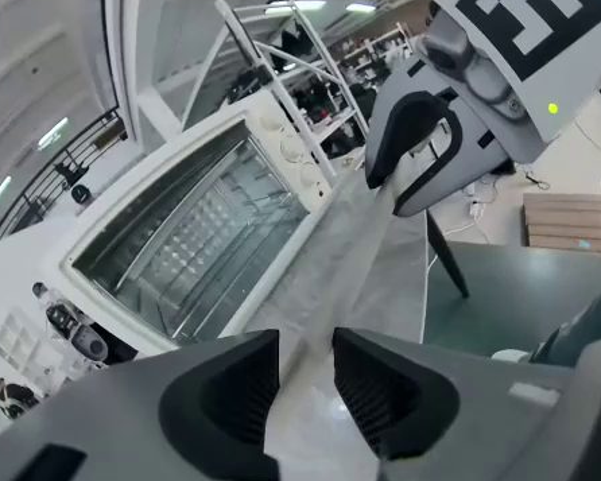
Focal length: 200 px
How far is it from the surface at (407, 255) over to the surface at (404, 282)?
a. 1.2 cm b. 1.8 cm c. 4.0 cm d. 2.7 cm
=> c
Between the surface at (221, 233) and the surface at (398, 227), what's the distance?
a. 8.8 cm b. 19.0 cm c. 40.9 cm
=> c
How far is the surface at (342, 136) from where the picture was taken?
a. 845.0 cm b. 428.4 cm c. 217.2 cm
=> c
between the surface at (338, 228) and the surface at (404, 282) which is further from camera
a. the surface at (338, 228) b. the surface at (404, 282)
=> a
